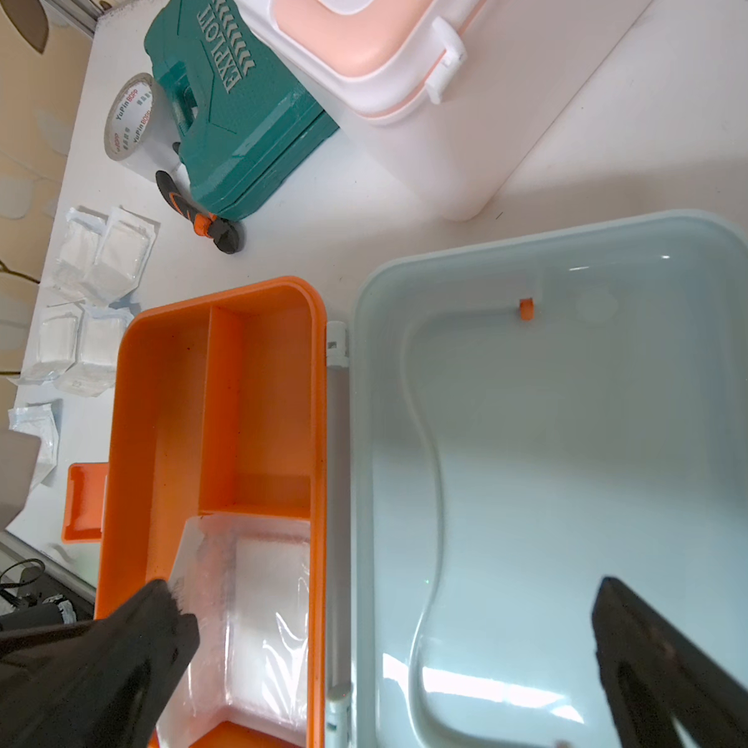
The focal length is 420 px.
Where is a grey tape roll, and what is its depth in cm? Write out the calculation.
Position in the image: (139, 123)
Endpoints: (123, 85), (155, 178)
Size in the image = √((155 - 123)² + (178 - 85)²) = 98 px
Real size ≈ 10.7 cm
Depth = focal length · real size / size in the image = 420 · 10.7 / 98 = 45.9 cm
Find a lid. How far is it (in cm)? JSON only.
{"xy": [381, 50], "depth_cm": 17.9}
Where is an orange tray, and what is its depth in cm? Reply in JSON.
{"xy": [219, 401], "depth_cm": 24.0}
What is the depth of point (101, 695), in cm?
7.4
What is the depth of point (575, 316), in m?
0.246
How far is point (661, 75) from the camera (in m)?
0.263
